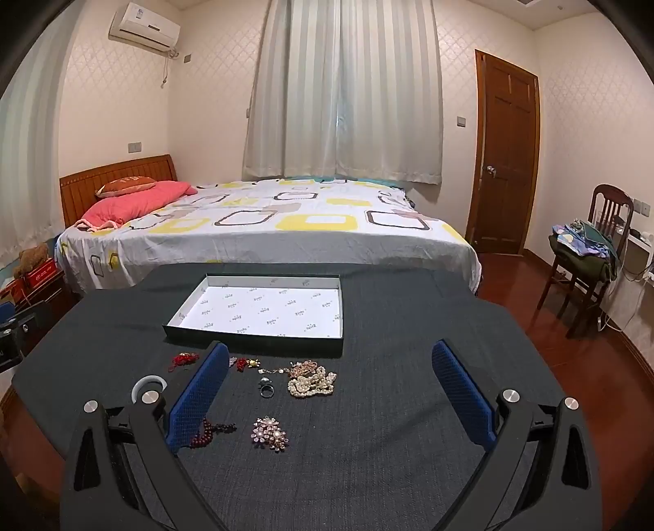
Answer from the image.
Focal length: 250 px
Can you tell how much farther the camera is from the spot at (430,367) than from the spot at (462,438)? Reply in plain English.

Close to 4.8 in.

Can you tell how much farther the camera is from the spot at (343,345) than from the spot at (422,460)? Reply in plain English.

Close to 7.5 in.

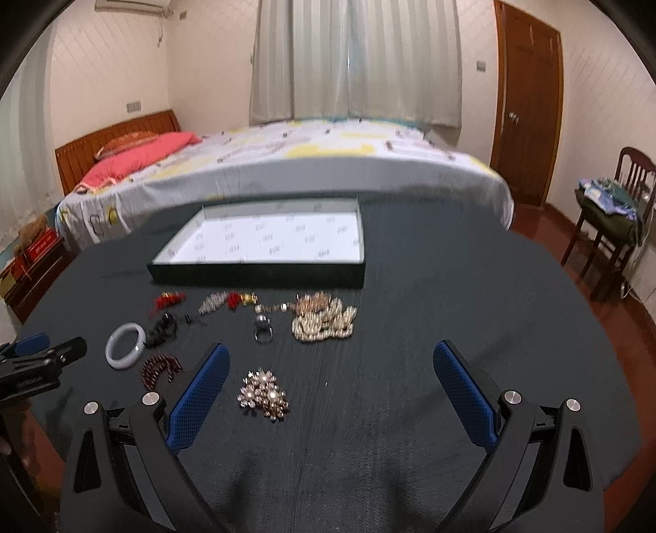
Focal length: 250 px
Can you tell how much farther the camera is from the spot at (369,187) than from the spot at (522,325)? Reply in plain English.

Close to 14.2 in.

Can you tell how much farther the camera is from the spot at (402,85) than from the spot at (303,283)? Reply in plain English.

Close to 43.2 in.

